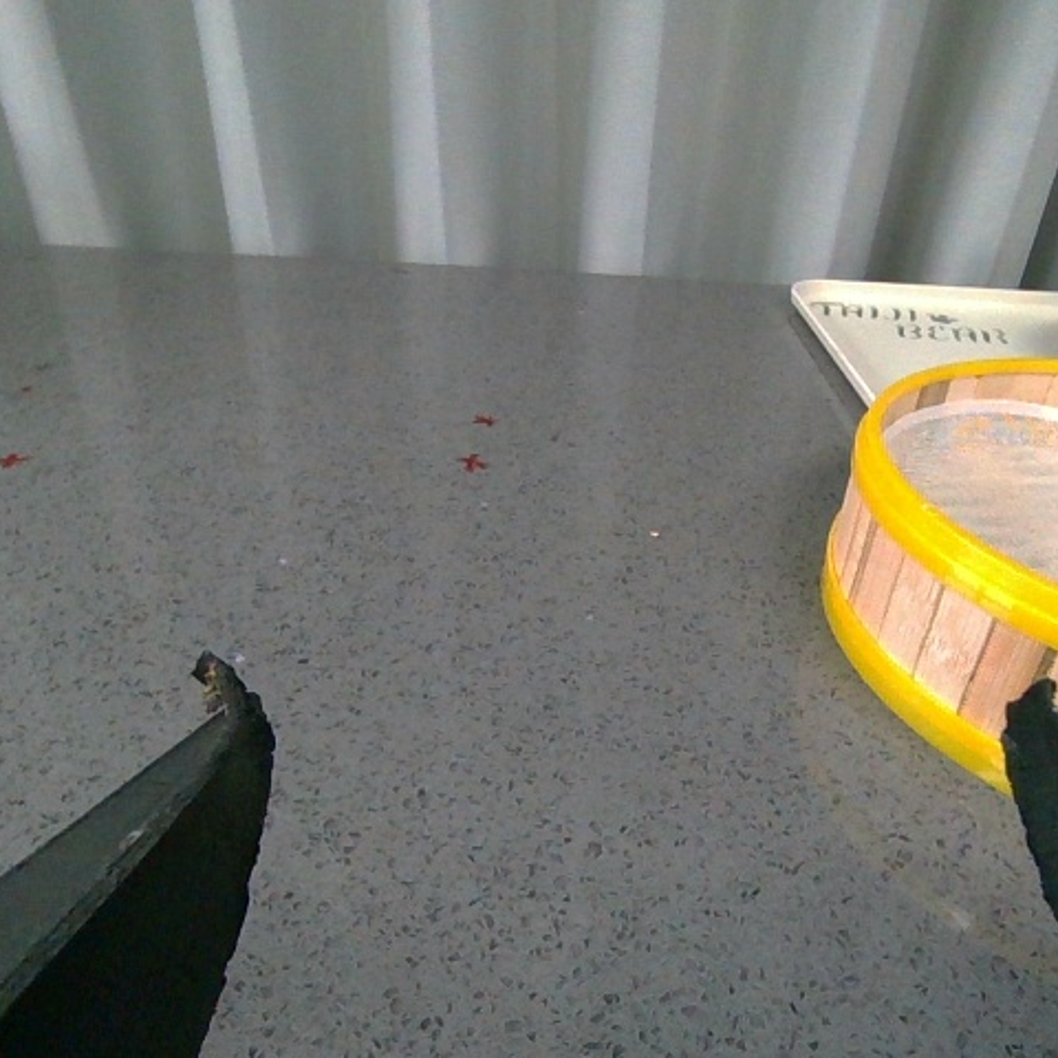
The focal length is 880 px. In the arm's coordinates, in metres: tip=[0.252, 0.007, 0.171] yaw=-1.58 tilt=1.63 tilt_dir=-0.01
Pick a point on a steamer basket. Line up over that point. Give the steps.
Steamer basket: pixel (942, 618)
Going straight down, the gripper lands: below the picture
Offset right in the picture ≈ 0.105 m
Offset up in the picture ≈ 0.134 m
Picture right, in the arm's axes = (cos(yaw), sin(yaw)) = (cos(-1.58), sin(-1.58)) = (-0.009, -1.000)
Picture up, in the arm's axes = (-sin(yaw), cos(yaw)) = (1.000, -0.009)
Move = offset right × picture right + offset up × picture up = 0.105 × (-0.009, -1.000) + 0.134 × (1.000, -0.009) = (0.133, -0.106) m
Target = tip + move = (0.252, 0.007) + (0.133, -0.106) = (0.385, -0.099) m
Distance to move = √(0.133² + (-0.106)²) = 0.170 m
Already lined up (within 0.02 m)? 0.170 ≥ 0.02, so no
